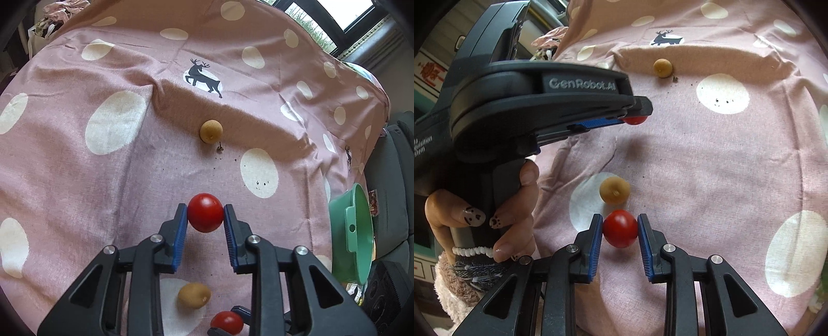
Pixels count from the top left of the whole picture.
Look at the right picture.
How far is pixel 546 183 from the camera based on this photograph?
156 mm

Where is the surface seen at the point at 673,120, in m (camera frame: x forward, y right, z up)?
(0.153, 0.056, 0.060)

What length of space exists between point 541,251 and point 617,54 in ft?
0.91

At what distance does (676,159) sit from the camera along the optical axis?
14.0 cm

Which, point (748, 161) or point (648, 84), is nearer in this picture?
point (748, 161)

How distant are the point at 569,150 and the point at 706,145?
0.464ft

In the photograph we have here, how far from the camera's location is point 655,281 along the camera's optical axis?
0.07 metres

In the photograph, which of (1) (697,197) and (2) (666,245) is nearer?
(2) (666,245)

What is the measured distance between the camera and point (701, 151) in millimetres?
131

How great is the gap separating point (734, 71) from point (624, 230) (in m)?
0.22

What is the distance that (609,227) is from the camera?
110 mm

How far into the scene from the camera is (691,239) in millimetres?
111

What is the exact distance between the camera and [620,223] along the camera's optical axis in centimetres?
10.8

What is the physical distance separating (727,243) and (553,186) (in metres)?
0.17

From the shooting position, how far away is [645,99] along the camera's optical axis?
0.417 feet

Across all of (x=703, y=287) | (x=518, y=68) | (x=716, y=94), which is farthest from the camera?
(x=716, y=94)

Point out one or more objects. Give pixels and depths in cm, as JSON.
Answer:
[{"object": "tan longan", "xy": [614, 190], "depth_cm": 13.5}]

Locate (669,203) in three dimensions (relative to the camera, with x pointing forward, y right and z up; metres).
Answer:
(0.130, 0.041, -0.022)
